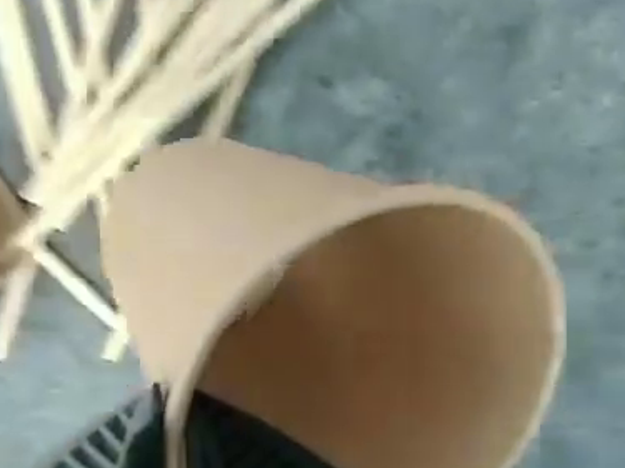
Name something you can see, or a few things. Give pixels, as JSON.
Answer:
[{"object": "paper cup", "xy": [380, 330]}]

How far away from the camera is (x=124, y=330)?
0.817 feet

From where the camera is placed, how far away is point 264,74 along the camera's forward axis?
0.23 meters

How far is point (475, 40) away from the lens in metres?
0.23

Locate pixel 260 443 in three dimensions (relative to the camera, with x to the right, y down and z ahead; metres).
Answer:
(-0.008, 0.031, 0.111)

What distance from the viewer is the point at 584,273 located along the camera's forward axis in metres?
0.24

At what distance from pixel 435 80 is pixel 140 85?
0.09 m

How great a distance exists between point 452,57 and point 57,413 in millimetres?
175

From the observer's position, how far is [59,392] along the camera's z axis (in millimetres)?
256

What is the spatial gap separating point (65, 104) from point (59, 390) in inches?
3.89

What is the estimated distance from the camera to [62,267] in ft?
0.81

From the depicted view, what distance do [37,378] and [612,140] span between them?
0.653 feet

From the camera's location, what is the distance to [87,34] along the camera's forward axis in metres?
0.23

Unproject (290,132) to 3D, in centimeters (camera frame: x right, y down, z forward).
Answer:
(-0.7, -3.1, 23.5)

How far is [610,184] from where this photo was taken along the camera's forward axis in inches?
9.11
